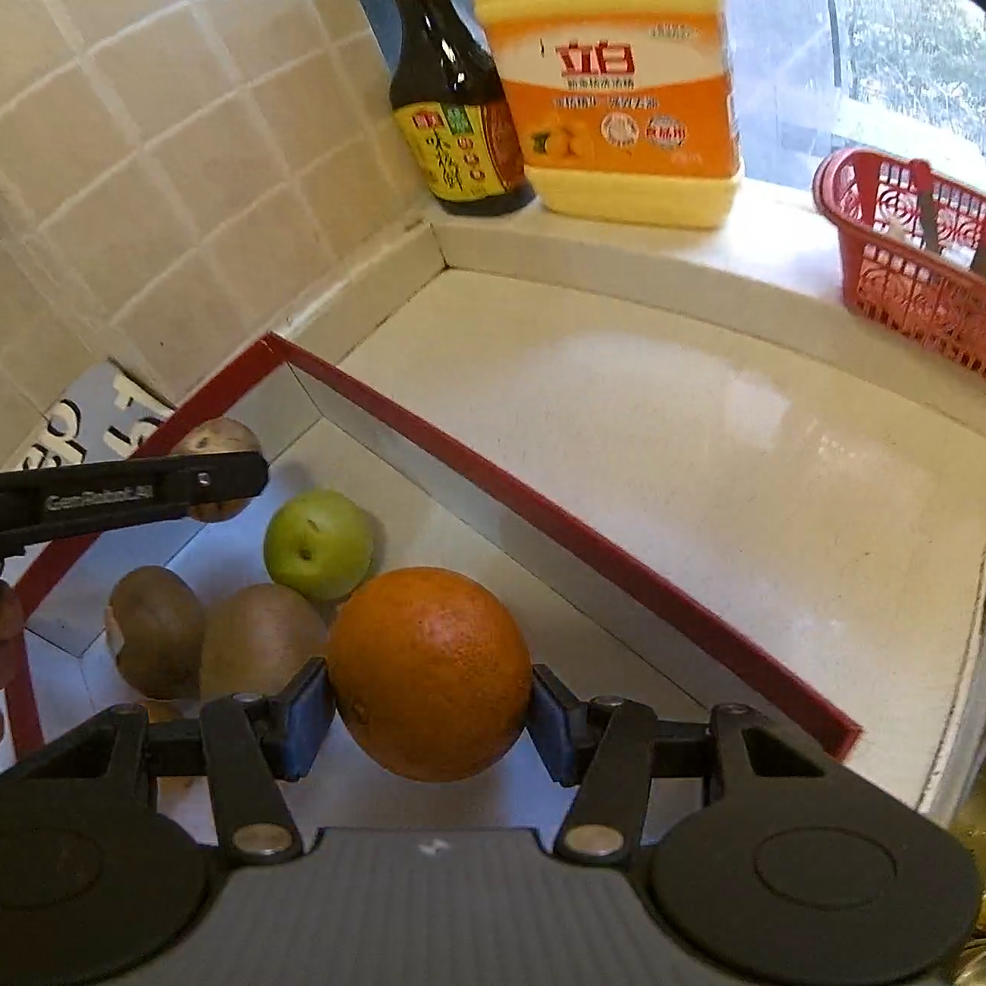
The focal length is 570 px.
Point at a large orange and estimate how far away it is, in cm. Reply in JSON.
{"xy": [429, 672], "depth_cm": 11.4}
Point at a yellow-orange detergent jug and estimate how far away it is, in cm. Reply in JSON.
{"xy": [634, 114], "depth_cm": 23.9}
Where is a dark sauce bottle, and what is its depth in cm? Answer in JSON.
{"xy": [460, 130], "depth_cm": 30.5}
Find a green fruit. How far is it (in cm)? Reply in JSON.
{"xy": [319, 543], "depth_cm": 22.0}
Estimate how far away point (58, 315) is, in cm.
39.0
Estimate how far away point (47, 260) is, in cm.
24.7
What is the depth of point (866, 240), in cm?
17.5
